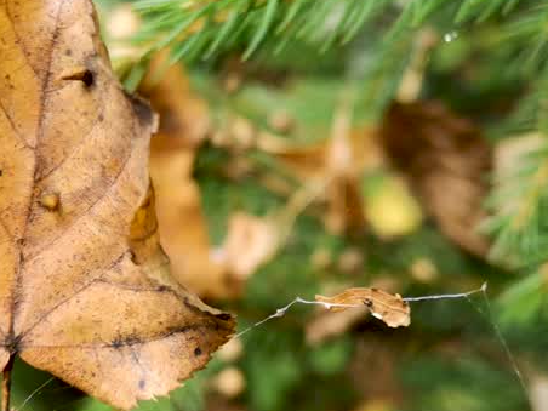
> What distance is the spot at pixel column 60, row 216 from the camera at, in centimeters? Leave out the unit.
11.8
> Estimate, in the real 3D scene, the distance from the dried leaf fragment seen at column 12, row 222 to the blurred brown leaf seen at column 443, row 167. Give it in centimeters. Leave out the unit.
10.4
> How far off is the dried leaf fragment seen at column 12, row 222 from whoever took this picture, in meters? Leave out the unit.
0.119
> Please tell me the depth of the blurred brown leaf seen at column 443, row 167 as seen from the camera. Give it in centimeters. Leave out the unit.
19.6
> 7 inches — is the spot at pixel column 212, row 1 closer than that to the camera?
yes
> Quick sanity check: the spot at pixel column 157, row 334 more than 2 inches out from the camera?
yes
